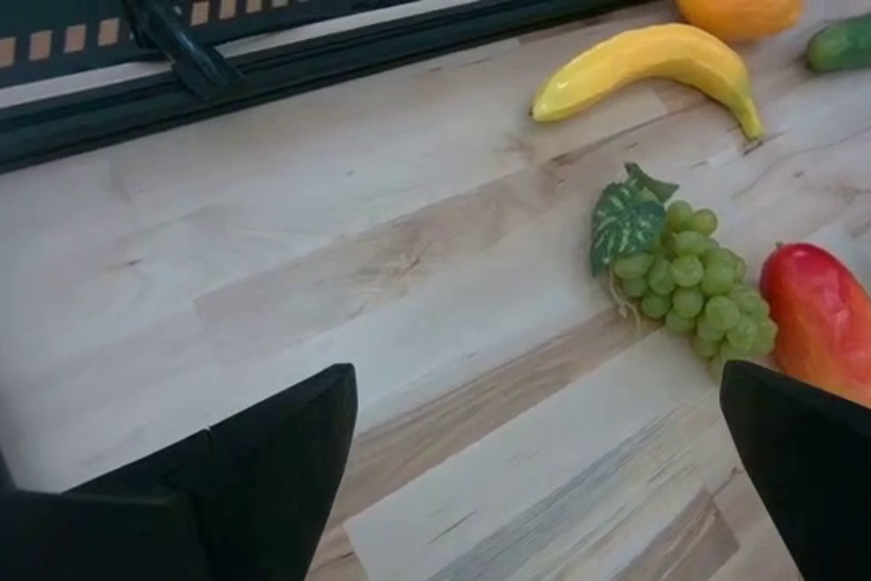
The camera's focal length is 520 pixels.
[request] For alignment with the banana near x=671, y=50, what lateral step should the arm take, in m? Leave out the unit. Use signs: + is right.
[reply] +0.117
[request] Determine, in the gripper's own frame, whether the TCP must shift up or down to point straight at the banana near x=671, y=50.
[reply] up
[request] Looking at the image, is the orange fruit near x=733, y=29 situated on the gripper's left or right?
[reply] right
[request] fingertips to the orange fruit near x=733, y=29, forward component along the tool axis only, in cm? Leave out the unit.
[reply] 36.3
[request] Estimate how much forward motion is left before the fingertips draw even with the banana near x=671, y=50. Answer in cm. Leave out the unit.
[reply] 31.3
